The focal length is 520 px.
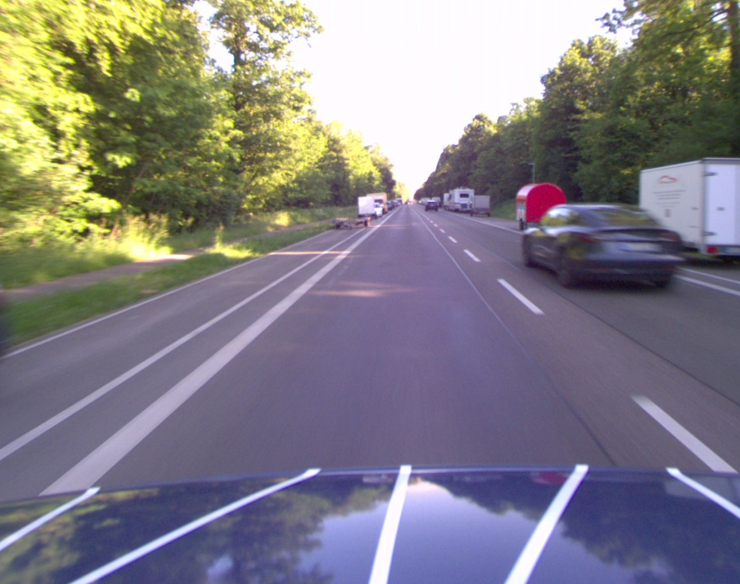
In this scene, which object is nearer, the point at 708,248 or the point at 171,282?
the point at 708,248

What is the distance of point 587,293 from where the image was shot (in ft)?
25.0

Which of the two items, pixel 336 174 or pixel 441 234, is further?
pixel 336 174

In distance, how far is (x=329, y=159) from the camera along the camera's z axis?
6144cm

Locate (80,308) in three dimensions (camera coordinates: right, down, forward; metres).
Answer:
(-4.85, 0.19, 9.35)

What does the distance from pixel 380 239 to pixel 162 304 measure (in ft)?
43.8

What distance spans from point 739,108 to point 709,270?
15.3 m

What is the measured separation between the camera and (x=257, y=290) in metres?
10.7

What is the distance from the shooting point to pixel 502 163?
229 ft

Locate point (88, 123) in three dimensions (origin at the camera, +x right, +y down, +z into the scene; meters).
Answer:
(-10.11, -6.19, 18.82)

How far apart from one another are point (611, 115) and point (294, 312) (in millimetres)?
37626

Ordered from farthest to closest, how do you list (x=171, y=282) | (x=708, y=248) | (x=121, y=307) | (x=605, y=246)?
(x=171, y=282)
(x=121, y=307)
(x=605, y=246)
(x=708, y=248)

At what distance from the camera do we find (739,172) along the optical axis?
10312 millimetres

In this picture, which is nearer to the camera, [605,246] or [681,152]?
[605,246]

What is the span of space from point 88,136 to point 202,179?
1059cm

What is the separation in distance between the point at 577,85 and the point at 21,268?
159 feet

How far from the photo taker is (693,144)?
1909cm

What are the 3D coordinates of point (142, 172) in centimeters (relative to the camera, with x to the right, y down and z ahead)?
(-868, -468, 2013)

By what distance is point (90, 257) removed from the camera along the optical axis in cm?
1500

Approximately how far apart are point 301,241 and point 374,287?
44.8 feet

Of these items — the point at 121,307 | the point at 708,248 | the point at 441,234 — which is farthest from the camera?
the point at 441,234

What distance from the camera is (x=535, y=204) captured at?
25.5 meters

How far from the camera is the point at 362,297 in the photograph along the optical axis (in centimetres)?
927
